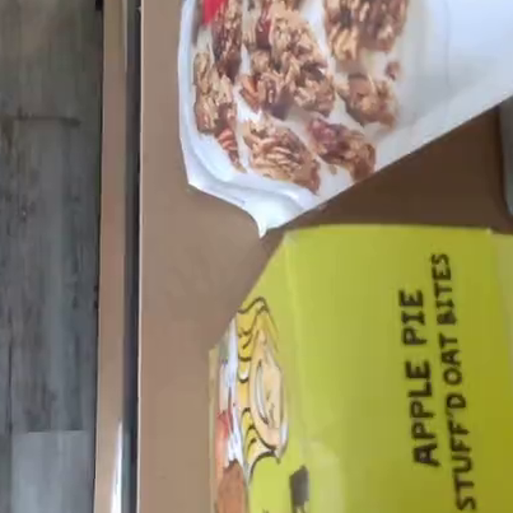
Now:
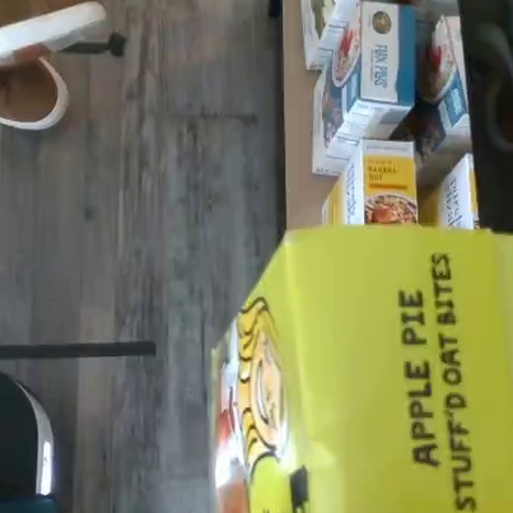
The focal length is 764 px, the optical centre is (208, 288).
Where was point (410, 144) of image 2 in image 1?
hidden
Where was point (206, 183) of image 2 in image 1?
[21, 193]
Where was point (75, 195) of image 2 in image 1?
out of view
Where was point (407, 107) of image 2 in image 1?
hidden
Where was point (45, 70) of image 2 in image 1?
out of view
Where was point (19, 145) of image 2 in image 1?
out of view
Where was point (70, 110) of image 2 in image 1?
out of view
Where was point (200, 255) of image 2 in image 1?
[11, 272]
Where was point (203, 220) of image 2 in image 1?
[15, 234]
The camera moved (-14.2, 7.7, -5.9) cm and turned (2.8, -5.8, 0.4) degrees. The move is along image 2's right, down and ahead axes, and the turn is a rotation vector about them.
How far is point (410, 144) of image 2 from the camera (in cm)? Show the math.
Same point in image 1: hidden, so can't triangulate
Estimated depth ≈ 83.6 cm
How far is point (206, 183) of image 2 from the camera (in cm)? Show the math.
Same point in image 1: (21, 193)
Lens distortion: small
Corrected for the turn = (21, 193) rotated by (-2.8, 5.8, -0.4) degrees = (101, 233)
Shift in x = 101 − 206 = -105 px
Pixels from centre = 101 − 208 = -107 px
Depth = (focal length × move right − pixels from centre × move ahead) / shift = (764 × (-14.2) − (-107) × (-5.9)) / (-105) = (-10848.8 − 631.3) / (-105) = -11480.1 / (-105) = 109.3 cm
